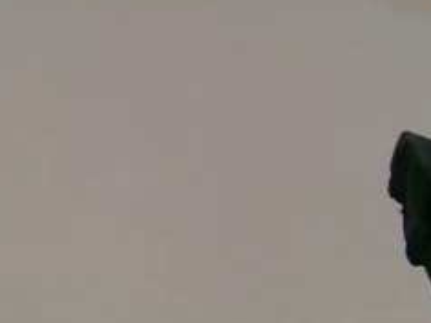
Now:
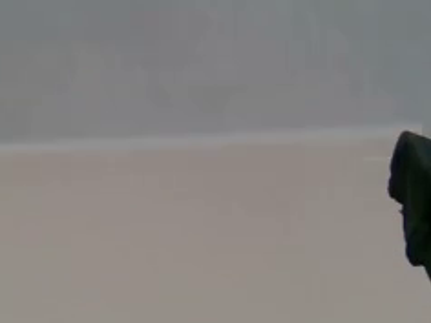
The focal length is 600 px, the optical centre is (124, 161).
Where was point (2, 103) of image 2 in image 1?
out of view
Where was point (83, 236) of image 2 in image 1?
[34, 67]
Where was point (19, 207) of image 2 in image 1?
out of view
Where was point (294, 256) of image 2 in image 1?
[261, 86]
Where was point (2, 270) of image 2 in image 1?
out of view
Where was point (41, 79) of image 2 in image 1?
out of view
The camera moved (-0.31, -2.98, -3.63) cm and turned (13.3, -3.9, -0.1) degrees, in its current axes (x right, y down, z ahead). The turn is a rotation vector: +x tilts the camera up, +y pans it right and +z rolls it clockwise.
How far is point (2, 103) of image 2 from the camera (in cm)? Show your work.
In image 1: out of view, so can't triangulate
Depth by eye ≈ 72.7 cm
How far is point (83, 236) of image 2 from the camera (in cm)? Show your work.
In image 1: (34, 67)
Lens distortion: small
Corrected for the turn = (34, 67) rotated by (-13.3, 3.9, 0.1) degrees = (76, 207)
Disparity in y = 207 − 236 = -29 px
Pixels from centre = 207 − 161 = 46 px
Depth = (focal length × move down − pixels from centre × move ahead) / disparity = (600 × (-2.98) − 46 × (-3.63)) / (-29) = (-1788 − (-166.98)) / (-29) = -1621.02 / (-29) = 55.9 cm
